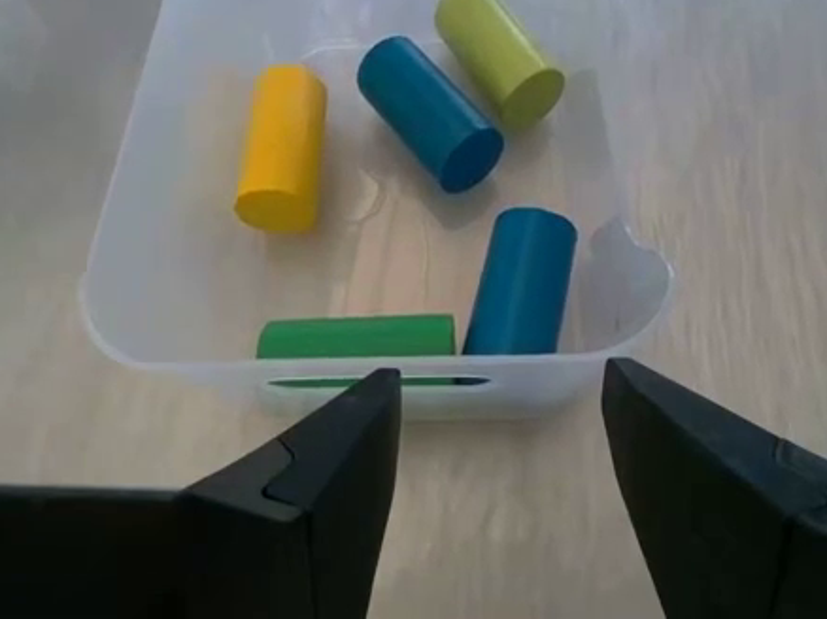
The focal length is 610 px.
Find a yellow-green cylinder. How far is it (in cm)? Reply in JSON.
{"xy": [518, 78], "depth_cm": 22.5}
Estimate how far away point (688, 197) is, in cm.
23.5
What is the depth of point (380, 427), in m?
0.082
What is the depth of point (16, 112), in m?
0.284
